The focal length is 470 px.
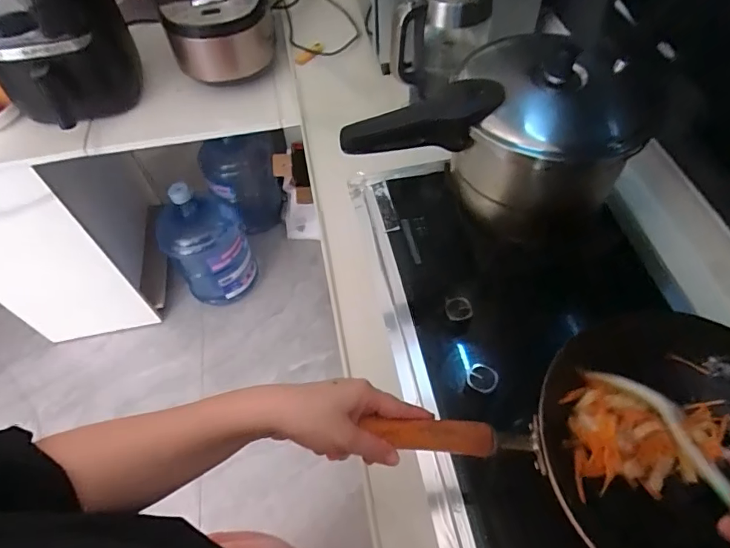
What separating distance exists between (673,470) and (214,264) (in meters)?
1.251

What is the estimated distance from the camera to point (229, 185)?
1.570m

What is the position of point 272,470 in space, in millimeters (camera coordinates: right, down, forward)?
(-260, 548, 1322)

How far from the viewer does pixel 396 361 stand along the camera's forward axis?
1052 mm

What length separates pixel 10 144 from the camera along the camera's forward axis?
1069mm

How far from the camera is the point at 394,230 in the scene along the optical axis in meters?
0.811

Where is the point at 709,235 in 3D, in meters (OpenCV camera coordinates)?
(0.558, -0.062, 0.766)

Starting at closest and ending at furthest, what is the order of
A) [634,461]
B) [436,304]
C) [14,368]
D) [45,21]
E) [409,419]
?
[409,419] < [634,461] < [436,304] < [45,21] < [14,368]

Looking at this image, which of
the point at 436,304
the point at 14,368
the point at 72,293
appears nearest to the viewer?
the point at 436,304

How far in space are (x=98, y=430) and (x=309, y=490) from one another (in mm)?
1028

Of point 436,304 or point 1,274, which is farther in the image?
point 1,274

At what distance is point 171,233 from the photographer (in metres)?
1.384

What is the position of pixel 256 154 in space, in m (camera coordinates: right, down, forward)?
(-0.339, -0.375, 1.484)

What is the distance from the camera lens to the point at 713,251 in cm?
76.6

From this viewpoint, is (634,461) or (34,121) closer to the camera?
(634,461)

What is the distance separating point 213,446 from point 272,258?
1.383 meters

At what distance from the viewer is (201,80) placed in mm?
1164

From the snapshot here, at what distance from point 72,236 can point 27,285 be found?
286mm

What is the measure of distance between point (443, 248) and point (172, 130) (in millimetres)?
670

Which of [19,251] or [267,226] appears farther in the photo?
[267,226]

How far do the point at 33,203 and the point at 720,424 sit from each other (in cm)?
142.0

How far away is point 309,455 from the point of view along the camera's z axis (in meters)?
1.320

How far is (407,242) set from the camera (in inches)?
31.96
